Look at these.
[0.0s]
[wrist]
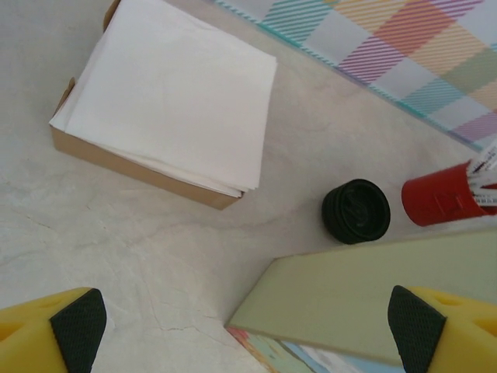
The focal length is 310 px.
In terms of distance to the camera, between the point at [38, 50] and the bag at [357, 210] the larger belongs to the bag at [357, 210].
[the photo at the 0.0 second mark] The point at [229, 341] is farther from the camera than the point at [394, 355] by 18.7 cm.
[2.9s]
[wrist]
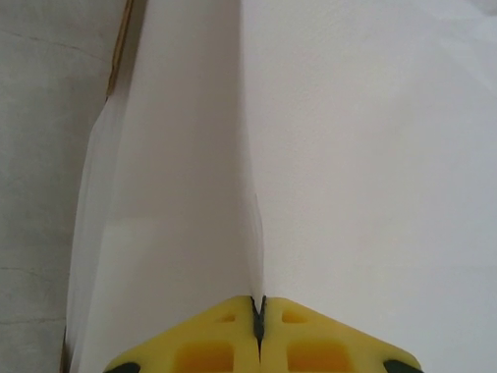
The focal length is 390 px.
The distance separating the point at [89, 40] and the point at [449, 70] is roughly 18.0 cm.
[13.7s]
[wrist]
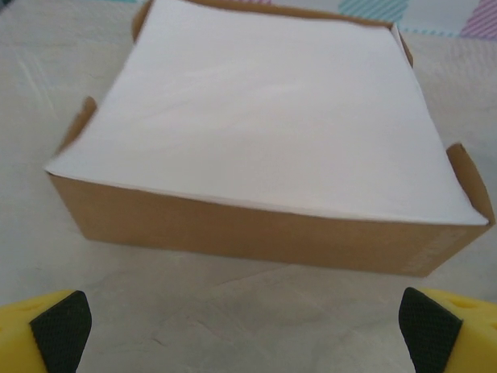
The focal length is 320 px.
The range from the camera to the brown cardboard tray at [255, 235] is 16.1 cm.
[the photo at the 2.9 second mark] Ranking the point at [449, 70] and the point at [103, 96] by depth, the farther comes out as the point at [449, 70].
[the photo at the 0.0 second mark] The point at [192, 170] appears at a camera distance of 32.8 cm.
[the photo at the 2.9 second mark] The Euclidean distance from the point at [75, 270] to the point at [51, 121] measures 5.8 cm.
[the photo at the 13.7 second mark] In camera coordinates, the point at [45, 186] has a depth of 19.9 cm.
